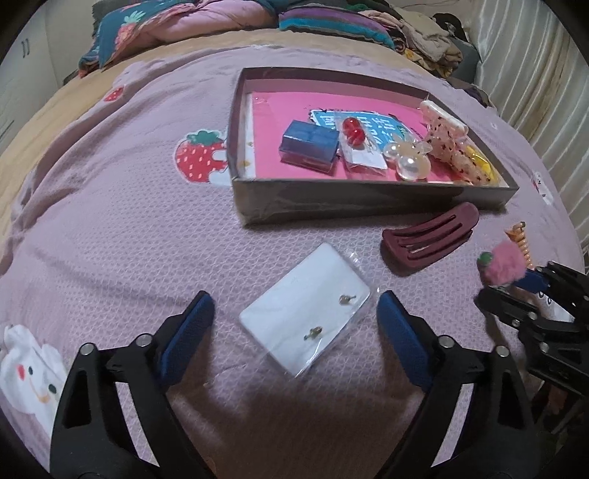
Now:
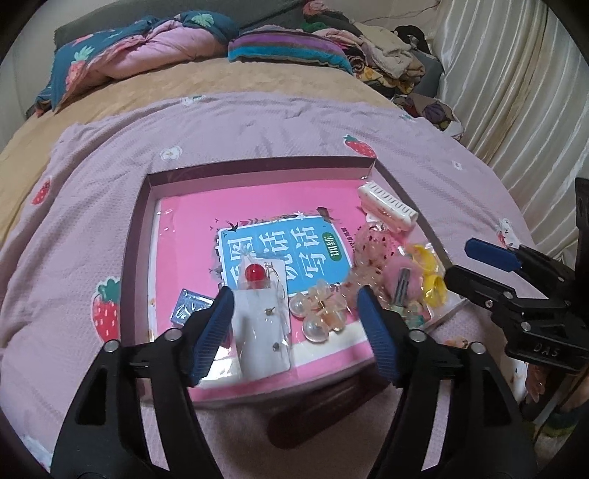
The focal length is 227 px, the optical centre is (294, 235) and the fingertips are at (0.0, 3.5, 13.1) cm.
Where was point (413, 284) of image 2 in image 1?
[472, 165]
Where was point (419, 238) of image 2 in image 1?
[471, 148]
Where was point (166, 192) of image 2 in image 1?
[257, 87]
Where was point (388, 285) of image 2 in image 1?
[453, 160]
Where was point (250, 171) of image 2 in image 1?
[333, 80]
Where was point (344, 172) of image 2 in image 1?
[406, 98]
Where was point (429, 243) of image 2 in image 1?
[480, 150]
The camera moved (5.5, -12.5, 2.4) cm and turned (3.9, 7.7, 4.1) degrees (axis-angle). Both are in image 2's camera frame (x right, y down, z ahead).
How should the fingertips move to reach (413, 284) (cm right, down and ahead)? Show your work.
Match in image 1: (472, 165)
Lens distortion: too large to triangulate
Depth by eye ≈ 17.6 cm
Right of the camera ≈ 10.4 cm
Down from the camera ≈ 4.3 cm
Offset = (right, down, depth) - fingertips = (10.4, 4.3, 17.6) - (0.0, 3.5, 13.1) = (10.4, 0.8, 4.5) cm
Would the fingertips close on that exact spot? no
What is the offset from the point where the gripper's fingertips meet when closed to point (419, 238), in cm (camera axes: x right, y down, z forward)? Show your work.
Match in image 1: (471, 148)
Lens distortion: too large to triangulate
Depth by eye ≈ 24.2 cm
Right of the camera ≈ 15.0 cm
Down from the camera ≈ 0.4 cm
Offset = (right, down, depth) - fingertips = (15.0, 0.4, 24.2) - (0.0, 3.5, 13.1) = (15.0, -3.1, 11.1) cm
Would the fingertips close on that exact spot? no
